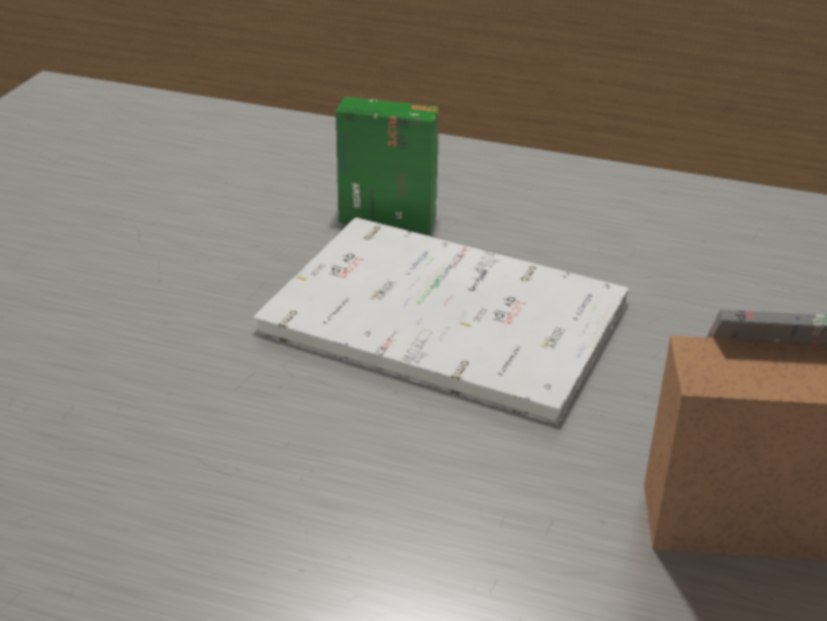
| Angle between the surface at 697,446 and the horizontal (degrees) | 90 |
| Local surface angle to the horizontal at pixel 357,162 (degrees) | 90 |
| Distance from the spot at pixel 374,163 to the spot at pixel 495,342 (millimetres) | 155 |
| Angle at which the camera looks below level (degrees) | 35 |
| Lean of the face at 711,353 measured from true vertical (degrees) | 90 |
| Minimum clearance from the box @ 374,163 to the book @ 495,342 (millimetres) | 8 |
